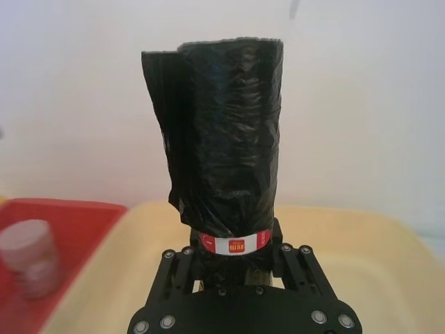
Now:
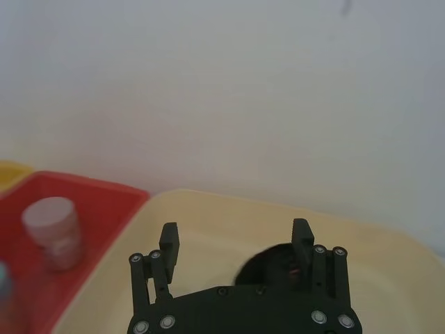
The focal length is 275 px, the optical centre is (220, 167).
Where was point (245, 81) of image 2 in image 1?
hidden
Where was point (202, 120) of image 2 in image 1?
hidden
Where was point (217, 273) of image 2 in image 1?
hidden
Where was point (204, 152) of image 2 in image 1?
hidden
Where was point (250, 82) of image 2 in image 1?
hidden
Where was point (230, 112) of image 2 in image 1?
hidden
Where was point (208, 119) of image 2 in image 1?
hidden
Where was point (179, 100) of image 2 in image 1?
hidden
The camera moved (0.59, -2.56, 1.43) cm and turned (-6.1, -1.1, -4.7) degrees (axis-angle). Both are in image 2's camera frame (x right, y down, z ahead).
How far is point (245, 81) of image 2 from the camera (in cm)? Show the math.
Match in image 1: hidden, so can't triangulate
Depth ≈ 31.4 cm
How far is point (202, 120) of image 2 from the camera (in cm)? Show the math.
Match in image 1: hidden, so can't triangulate
Depth ≈ 35.8 cm
